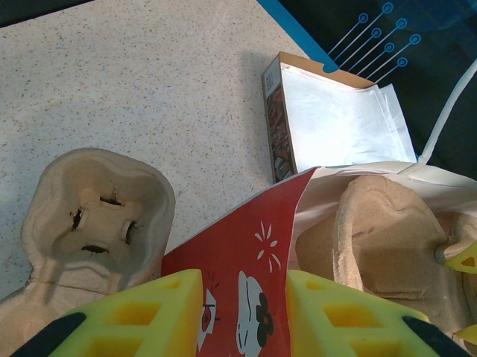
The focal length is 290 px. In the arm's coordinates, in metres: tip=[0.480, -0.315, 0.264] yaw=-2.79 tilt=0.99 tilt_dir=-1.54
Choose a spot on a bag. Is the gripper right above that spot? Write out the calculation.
Bag: pixel (250, 245)
Going straight down, the gripper lands at: (139, 303)
Offset right in the image ≈ 0.018 m
Offset up in the image ≈ 0.020 m
Image right, in the arm's axes = (cos(yaw), sin(yaw)) = (cos(-2.79), sin(-2.79)) = (-0.939, -0.344)
Image up, in the arm's axes = (-sin(yaw), cos(yaw)) = (0.344, -0.939)
Move = offset right · image right + offset up · image up = 0.018 · (-0.939, -0.344) + 0.020 · (0.344, -0.939) = (-0.010, -0.025) m
New position = tip + move = (0.480, -0.315) + (-0.010, -0.025) = (0.470, -0.340) m
Length of the move = √((-0.010)² + (-0.025)²) = 0.027 m
Lined up (within 0.02 m)? 0.027 ≥ 0.02, so no
